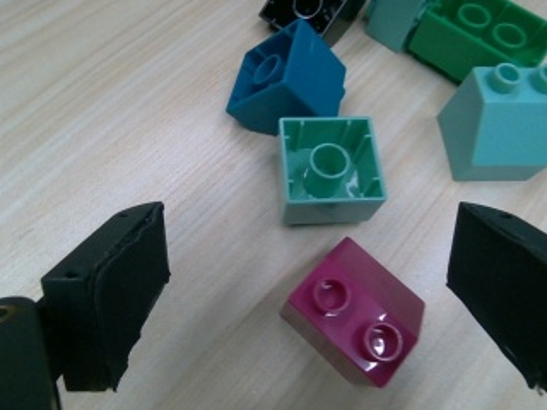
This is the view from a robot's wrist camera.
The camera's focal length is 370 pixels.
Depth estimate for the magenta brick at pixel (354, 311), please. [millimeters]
About 91 millimeters.
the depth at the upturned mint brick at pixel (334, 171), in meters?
It's about 0.129 meters away.
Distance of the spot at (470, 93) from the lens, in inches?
About 5.3 inches from the camera.
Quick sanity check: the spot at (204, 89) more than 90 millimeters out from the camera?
Yes
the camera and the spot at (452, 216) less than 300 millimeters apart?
Yes
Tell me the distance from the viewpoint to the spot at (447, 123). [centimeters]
I'd estimate 15.0 centimeters.
